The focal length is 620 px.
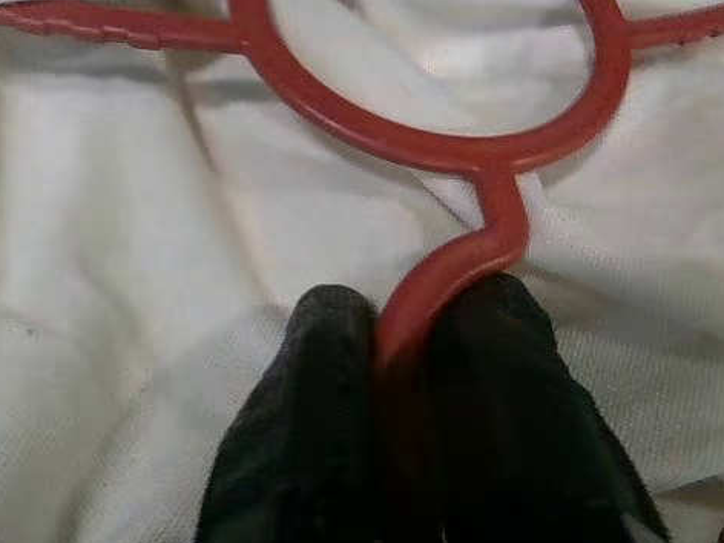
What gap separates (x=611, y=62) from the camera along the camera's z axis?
0.377 feet

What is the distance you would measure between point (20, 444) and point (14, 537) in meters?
0.011

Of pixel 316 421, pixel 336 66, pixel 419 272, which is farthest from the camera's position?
pixel 336 66

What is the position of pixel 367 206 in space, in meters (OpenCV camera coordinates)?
(0.001, -0.012, 0.108)

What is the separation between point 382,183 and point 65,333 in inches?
2.22

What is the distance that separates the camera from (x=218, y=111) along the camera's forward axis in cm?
11.2

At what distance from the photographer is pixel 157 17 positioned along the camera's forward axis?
0.344ft

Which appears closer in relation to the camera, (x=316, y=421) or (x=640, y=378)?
(x=316, y=421)

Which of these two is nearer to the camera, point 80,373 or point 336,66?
point 80,373

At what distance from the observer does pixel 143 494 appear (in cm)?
8.3

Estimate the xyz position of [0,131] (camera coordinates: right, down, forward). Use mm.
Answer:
(-61, -24, 102)

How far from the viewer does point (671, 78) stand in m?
0.115

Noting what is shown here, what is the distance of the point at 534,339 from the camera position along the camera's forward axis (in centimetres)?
7.4

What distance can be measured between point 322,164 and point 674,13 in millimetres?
81

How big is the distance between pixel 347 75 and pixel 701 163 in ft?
0.203

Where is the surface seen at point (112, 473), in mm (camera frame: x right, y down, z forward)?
(-34, 28, 85)

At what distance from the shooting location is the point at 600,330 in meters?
0.099

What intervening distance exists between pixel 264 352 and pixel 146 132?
4.5 centimetres

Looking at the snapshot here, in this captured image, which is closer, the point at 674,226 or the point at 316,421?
the point at 316,421

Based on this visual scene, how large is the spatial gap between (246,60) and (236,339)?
0.052m

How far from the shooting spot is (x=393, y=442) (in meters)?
0.078

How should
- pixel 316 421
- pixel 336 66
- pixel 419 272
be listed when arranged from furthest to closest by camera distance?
pixel 336 66 > pixel 419 272 > pixel 316 421

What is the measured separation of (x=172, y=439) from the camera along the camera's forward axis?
0.291ft
